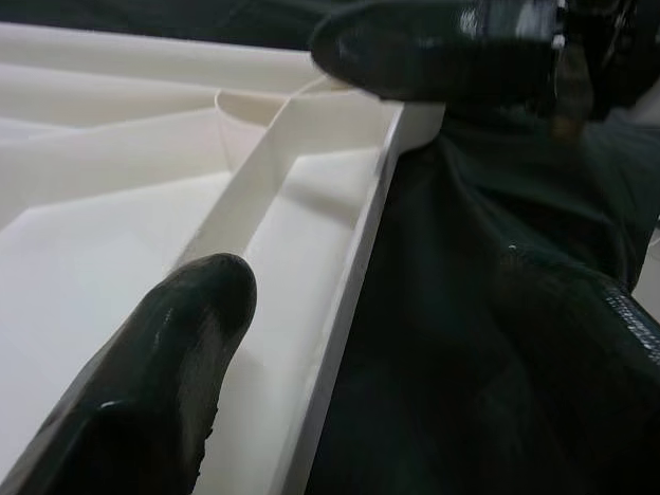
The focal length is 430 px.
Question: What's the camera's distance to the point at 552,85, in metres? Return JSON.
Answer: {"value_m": 0.128}

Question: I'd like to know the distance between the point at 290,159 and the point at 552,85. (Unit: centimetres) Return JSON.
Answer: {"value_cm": 11.6}

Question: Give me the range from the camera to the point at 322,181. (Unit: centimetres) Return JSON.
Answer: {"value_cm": 20.0}

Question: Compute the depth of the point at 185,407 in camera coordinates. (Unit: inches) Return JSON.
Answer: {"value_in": 2.5}

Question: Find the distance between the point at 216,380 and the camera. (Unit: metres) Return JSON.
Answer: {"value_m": 0.078}

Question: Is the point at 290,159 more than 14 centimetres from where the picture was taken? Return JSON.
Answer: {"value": true}

